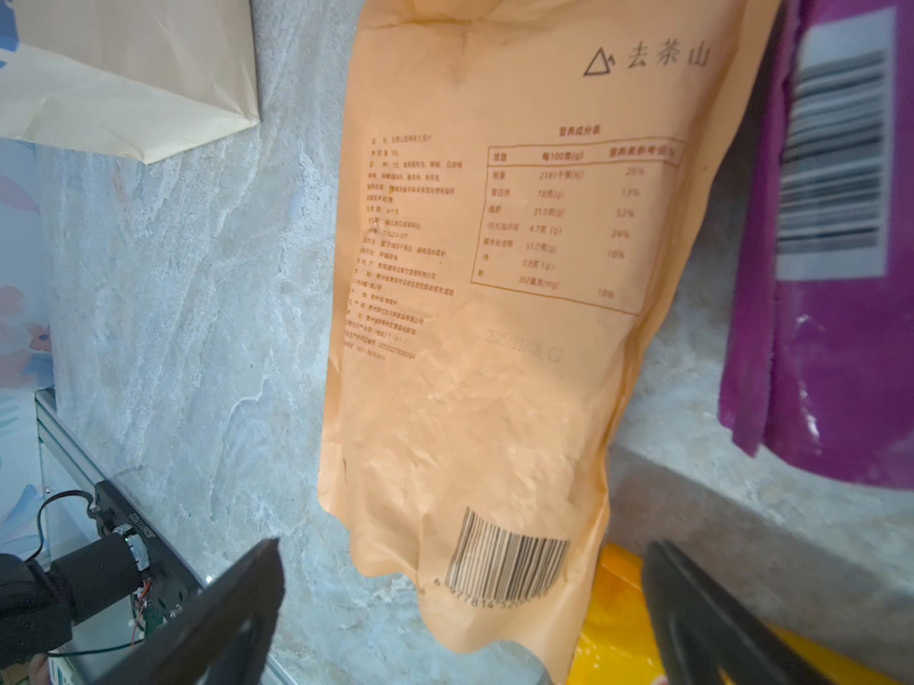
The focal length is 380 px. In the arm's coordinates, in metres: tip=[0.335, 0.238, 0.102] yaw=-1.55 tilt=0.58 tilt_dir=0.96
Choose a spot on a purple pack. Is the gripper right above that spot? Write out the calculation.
Purple pack: pixel (884, 372)
Where the gripper would land: (531, 484)
Gap right in the image ≈ 0.080 m
Gap up in the image ≈ 0.047 m
Image right, in the arm's axes = (cos(yaw), sin(yaw)) = (cos(-1.55), sin(-1.55)) = (0.021, -1.000)
Image up, in the arm's axes = (-sin(yaw), cos(yaw)) = (1.000, 0.021)
Move = gap right * image right + gap up * image up = 0.080 * (0.021, -1.000) + 0.047 * (1.000, 0.021) = (0.049, -0.079) m
Target = tip + move = (0.335, 0.238) + (0.049, -0.079) = (0.384, 0.159) m
Distance to move = sqrt(0.049^2 + (-0.079)^2) = 0.093 m
Lined up (within 0.02 m)? 0.093 >= 0.02, so no
